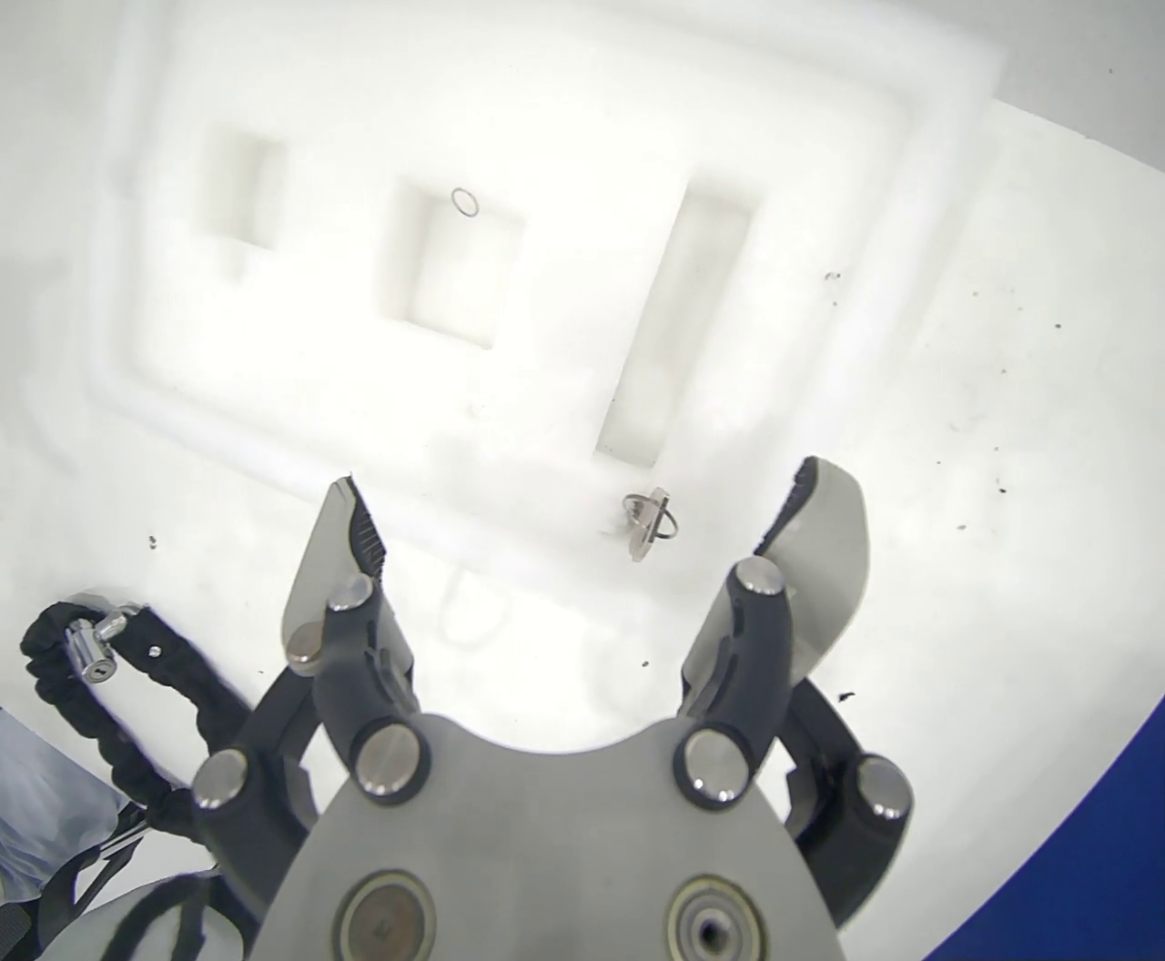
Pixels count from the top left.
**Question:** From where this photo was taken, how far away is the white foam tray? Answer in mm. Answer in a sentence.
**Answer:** Seen from the camera, the white foam tray lies at a depth of 148 millimeters.

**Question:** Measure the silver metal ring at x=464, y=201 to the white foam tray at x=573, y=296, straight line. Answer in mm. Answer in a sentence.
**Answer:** In the real scene, the silver metal ring at x=464, y=201 and the white foam tray at x=573, y=296 are separated by 50 millimeters, point to point.

